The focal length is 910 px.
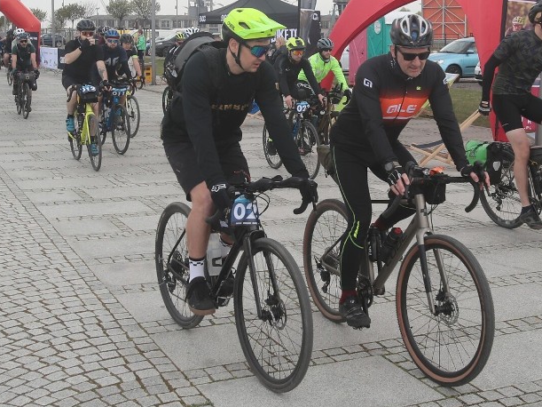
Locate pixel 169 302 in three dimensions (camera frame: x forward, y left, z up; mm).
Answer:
(5821, 644, -630)

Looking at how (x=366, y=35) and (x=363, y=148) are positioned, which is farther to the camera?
(x=366, y=35)

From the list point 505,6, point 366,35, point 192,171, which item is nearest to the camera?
point 192,171

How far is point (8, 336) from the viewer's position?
5.49 m

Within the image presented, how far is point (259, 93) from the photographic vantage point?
4.95 m

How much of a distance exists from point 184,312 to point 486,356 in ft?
6.83

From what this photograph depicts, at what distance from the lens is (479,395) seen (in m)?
4.49

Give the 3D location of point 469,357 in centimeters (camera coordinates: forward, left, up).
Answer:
(445, -98, -76)

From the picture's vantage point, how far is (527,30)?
801cm

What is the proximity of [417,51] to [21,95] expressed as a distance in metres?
17.4

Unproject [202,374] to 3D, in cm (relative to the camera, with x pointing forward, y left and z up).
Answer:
(483, 36, -90)

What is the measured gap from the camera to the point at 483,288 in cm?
422

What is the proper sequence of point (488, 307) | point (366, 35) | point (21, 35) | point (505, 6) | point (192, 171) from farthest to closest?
1. point (366, 35)
2. point (21, 35)
3. point (505, 6)
4. point (192, 171)
5. point (488, 307)

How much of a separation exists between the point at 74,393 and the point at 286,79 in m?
9.14

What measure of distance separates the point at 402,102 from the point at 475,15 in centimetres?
898

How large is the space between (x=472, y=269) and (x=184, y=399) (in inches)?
60.4

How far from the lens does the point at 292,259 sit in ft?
14.3

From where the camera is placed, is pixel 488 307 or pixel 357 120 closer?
pixel 488 307

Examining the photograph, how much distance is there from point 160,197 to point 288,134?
18.5ft

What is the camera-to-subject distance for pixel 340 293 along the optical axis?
228 inches

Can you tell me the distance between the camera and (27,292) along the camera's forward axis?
642cm

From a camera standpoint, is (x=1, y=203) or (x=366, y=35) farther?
(x=366, y=35)

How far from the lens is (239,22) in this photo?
4613 mm
